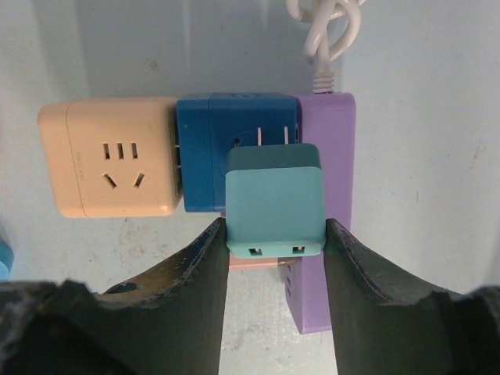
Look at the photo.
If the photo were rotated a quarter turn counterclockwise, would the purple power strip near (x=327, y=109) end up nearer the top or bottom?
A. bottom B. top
B
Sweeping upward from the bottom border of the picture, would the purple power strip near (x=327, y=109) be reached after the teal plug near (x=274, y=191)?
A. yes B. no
A
